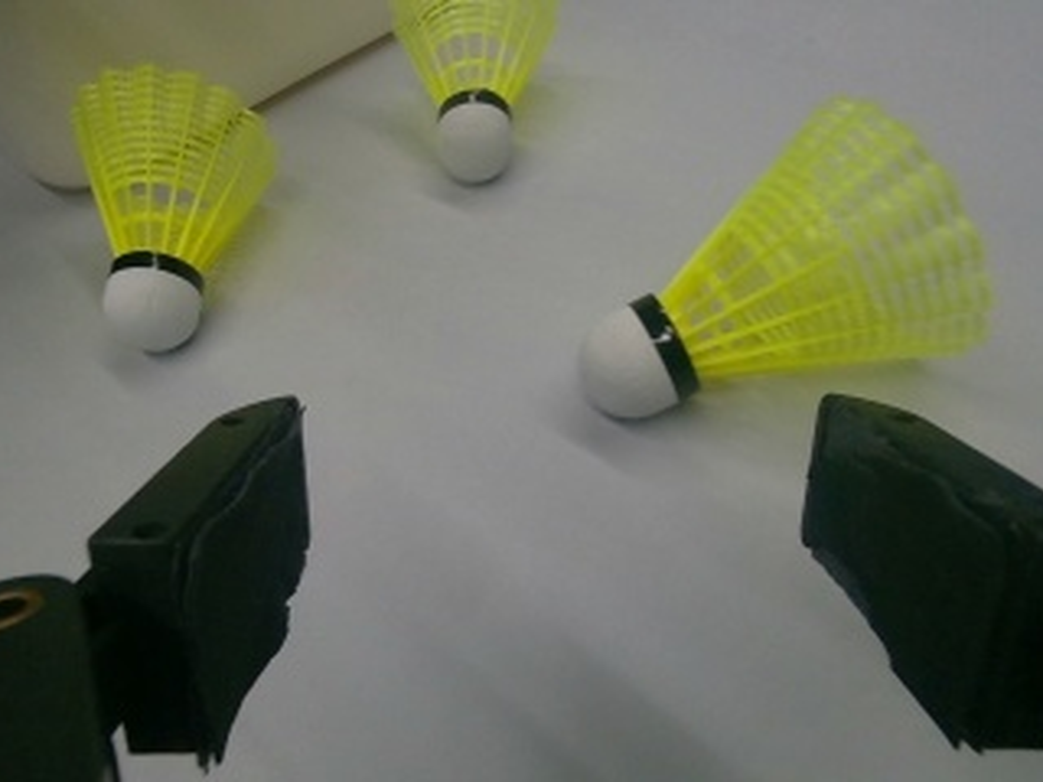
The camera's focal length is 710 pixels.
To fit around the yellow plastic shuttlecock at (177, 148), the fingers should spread 5.2 cm.
